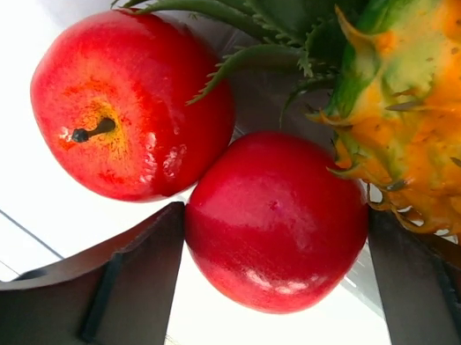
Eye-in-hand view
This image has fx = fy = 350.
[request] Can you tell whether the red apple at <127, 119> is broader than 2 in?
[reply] yes
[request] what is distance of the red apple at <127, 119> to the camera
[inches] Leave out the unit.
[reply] 4.7
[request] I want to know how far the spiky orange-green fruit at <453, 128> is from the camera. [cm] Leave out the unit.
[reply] 7.6
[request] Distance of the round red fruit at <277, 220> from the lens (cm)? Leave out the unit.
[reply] 12.5
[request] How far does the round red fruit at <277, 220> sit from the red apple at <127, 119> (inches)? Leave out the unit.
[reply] 2.5
